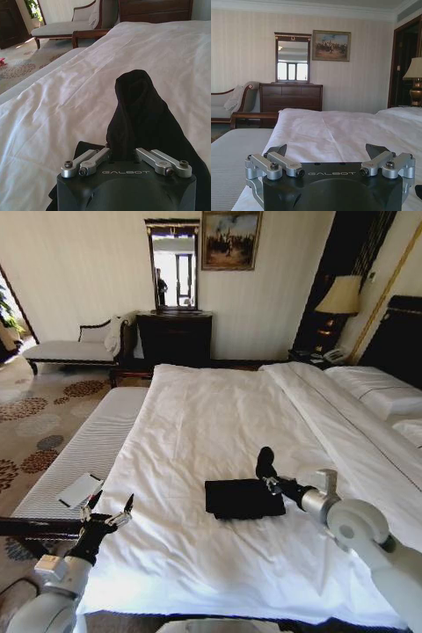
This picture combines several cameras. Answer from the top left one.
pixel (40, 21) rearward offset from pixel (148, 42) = 12.6 feet
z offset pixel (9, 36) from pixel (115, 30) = 9.6 feet
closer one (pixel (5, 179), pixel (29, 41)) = pixel (5, 179)
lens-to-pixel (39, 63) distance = 9.7 feet
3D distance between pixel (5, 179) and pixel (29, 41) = 15.9 feet
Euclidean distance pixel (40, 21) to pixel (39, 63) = 8.4 feet
